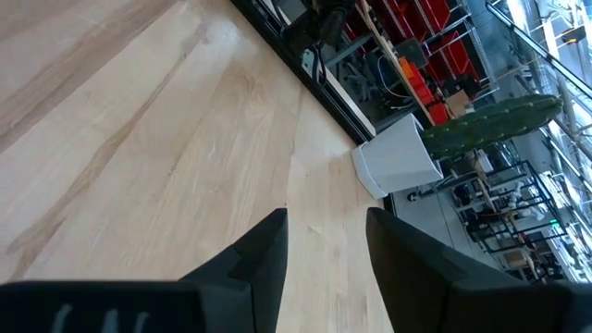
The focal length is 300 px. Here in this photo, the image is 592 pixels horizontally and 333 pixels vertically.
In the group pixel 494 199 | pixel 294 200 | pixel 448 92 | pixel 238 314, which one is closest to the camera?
pixel 238 314

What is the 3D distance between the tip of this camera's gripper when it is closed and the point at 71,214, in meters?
0.167

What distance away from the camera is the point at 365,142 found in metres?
0.630

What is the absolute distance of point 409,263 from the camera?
0.238 ft

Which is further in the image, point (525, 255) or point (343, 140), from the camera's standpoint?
point (525, 255)

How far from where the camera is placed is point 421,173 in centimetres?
53.8

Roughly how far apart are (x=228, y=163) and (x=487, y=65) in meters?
5.215

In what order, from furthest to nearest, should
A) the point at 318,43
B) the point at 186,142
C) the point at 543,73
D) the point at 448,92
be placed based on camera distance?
the point at 543,73, the point at 448,92, the point at 318,43, the point at 186,142

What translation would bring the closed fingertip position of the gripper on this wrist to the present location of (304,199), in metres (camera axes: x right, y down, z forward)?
(-0.001, 0.023, 0.293)

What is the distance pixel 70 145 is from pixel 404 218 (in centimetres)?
339.5

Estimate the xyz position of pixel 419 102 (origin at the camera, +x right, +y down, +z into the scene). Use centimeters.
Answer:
(127.6, -69.3, 312.6)

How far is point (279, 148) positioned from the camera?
1.339 ft

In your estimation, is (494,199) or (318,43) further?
(494,199)

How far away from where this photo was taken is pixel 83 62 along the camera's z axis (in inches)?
9.12

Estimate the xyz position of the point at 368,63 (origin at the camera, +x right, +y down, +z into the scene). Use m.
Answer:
(0.853, -1.264, 3.595)

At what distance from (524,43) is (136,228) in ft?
18.105

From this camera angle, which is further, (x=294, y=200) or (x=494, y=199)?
(x=494, y=199)

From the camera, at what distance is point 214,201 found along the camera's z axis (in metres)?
0.277

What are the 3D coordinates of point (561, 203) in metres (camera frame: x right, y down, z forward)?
(3.845, 0.507, 4.308)

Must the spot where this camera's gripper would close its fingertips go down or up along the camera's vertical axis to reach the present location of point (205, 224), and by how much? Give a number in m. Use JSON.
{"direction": "down", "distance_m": 0.030}

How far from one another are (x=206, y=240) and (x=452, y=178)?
392.4 centimetres

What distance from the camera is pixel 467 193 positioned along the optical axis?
487.4 cm

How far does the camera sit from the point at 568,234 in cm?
424.8

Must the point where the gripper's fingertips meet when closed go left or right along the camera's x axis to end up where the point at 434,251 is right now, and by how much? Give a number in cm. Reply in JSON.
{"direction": "right", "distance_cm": 2.2}

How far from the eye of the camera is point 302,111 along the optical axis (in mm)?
512

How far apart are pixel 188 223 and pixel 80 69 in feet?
0.473

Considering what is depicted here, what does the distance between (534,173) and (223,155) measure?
552.0 centimetres
